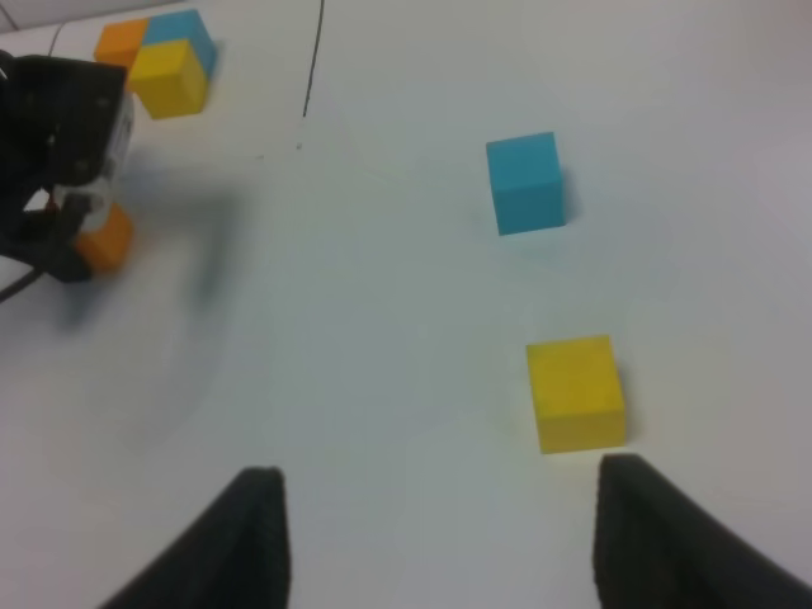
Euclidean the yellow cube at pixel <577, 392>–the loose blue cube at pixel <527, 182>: 13 centimeters
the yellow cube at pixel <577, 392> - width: 4 centimeters
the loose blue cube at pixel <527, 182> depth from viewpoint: 43 centimeters
